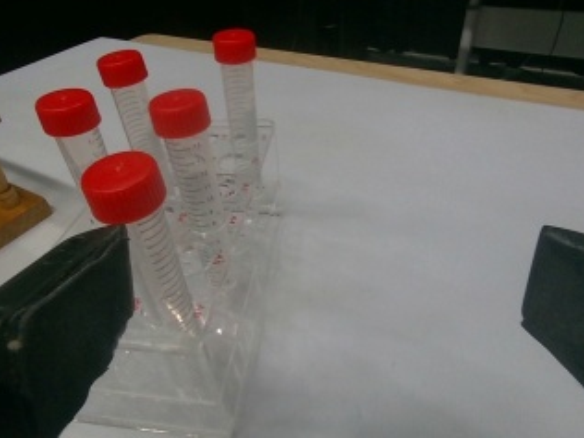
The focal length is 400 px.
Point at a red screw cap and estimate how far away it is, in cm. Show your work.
Pixel: (121, 63)
Endpoints: (102, 75), (142, 62)
Size in pixels = sqrt((142 - 102)^2 + (75 - 62)^2) = 42 px
Real size ≈ 1.9 cm
Depth = focal length * real size / size in pixels = 400 * 1.9 / 42 = 18.1 cm
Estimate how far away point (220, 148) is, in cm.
22.8
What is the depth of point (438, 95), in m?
0.425
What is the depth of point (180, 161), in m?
0.151
